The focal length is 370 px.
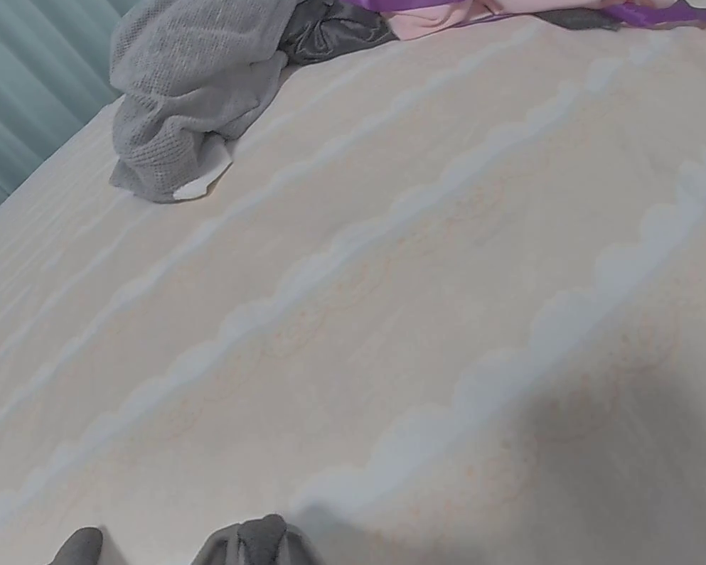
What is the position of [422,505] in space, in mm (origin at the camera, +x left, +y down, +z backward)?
(-21, 56, -86)

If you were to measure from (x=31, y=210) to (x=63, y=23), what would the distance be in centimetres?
97.2

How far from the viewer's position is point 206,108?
0.245 meters

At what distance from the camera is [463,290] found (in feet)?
0.411

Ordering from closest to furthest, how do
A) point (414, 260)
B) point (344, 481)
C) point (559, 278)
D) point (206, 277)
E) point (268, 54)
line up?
point (344, 481) → point (559, 278) → point (414, 260) → point (206, 277) → point (268, 54)

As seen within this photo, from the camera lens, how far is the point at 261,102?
295 millimetres

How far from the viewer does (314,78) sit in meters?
0.299

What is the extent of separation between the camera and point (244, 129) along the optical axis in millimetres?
278

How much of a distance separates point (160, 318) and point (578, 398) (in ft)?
0.561

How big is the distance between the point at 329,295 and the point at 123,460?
0.107 m

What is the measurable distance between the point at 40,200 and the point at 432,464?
0.692 meters

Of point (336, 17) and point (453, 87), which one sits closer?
point (453, 87)

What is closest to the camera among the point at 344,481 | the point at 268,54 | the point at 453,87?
the point at 344,481

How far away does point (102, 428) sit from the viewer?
129 millimetres

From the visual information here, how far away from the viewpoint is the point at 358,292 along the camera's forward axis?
0.137m

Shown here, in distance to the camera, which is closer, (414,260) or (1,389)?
(414,260)

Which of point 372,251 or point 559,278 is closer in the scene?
point 559,278

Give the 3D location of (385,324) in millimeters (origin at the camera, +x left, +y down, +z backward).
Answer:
(-11, 14, -126)

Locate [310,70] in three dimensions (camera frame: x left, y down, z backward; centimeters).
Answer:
(2.9, -19.1, -31.5)

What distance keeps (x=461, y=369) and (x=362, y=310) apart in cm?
4.0

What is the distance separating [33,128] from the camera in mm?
998

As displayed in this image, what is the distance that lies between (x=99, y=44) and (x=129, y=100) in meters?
1.245

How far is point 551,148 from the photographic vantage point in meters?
0.157
